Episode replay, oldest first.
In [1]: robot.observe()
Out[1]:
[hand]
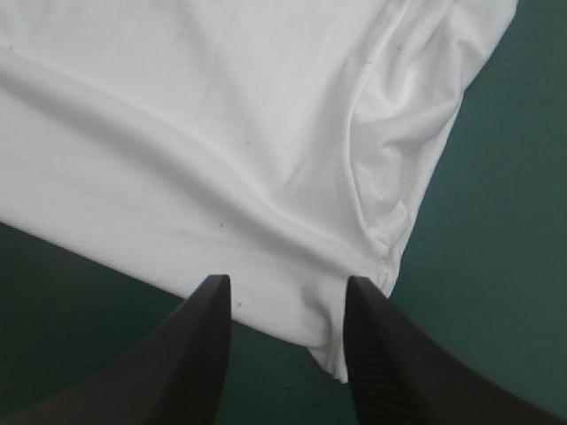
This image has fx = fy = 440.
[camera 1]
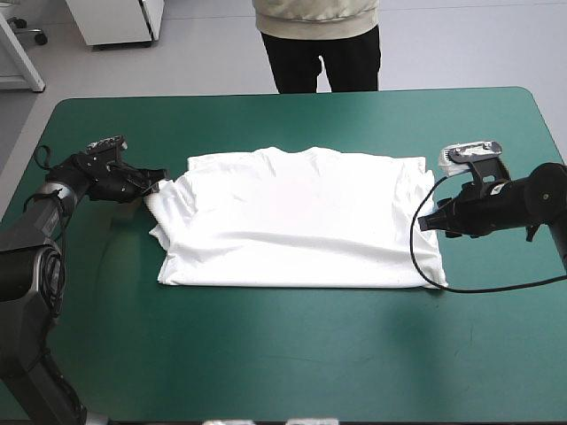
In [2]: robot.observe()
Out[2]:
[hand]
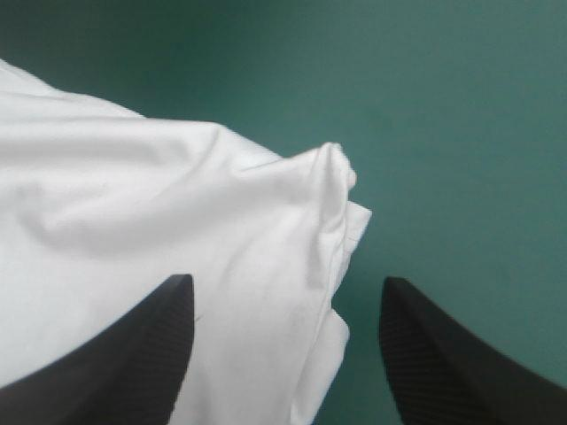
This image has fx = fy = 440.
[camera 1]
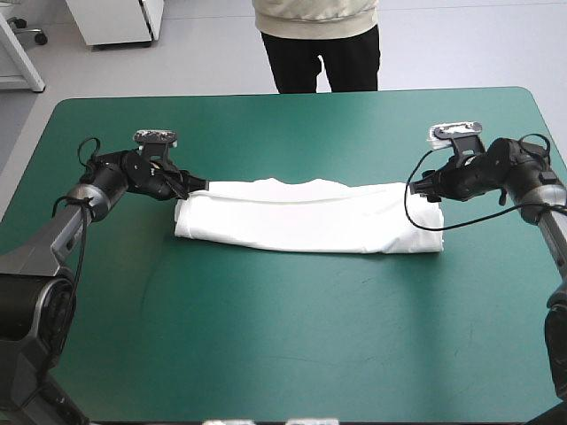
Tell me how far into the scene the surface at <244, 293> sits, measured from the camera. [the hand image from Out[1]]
The camera is 28.5 centimetres from the surface at <244, 293>.

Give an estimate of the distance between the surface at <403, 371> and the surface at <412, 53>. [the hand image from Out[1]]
~25.0 centimetres

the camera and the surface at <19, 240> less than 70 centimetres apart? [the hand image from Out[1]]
Yep

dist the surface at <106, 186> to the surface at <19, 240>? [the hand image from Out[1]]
Looks like 7.8 centimetres.

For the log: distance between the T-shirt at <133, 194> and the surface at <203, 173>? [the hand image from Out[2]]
About 3.8 centimetres.

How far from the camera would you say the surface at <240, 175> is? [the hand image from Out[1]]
About 29.5 centimetres.

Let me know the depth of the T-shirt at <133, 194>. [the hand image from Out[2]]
22.1 centimetres or so.

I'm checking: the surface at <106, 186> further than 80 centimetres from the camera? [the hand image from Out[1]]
Nope

